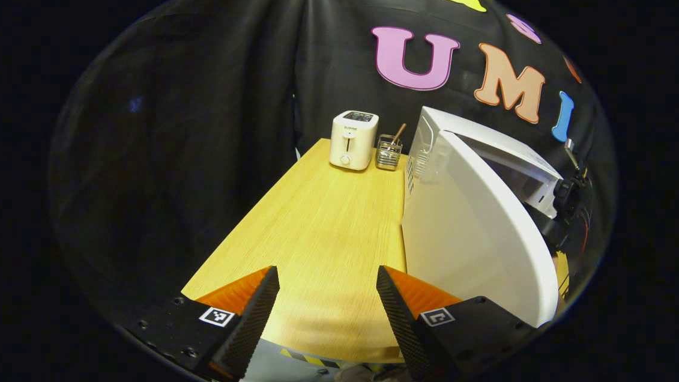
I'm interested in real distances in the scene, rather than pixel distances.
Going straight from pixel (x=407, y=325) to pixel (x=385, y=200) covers 16.7 in.
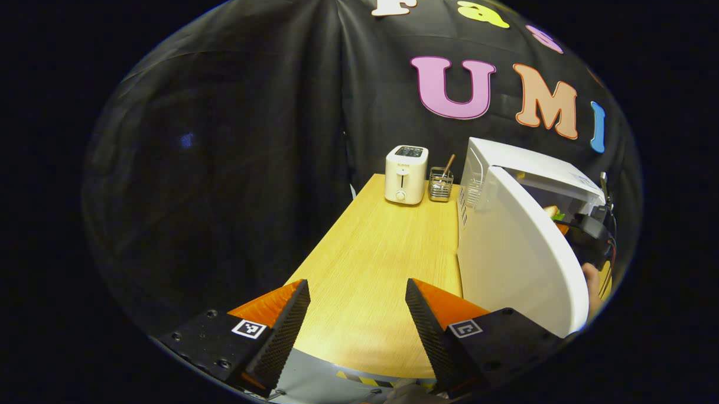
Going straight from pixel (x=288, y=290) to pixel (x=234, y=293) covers 19.7 in.
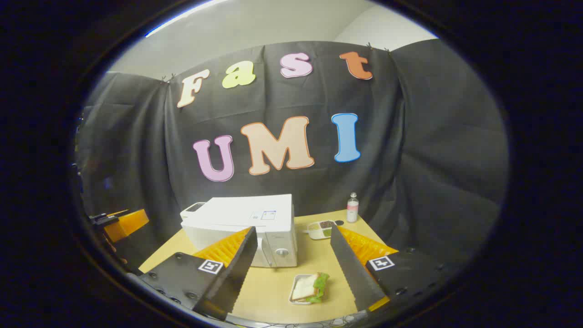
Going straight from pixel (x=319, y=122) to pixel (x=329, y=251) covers 28.6 in.
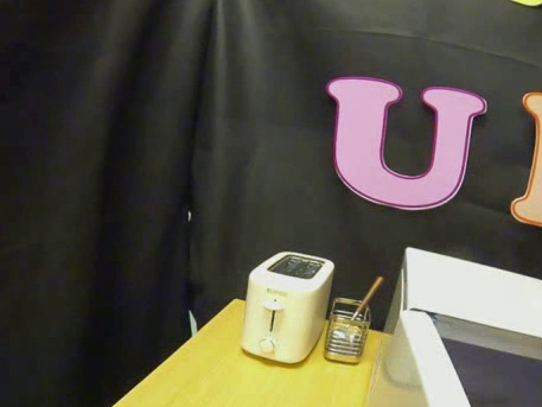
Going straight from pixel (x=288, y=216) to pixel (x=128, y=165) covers 14.3 in.
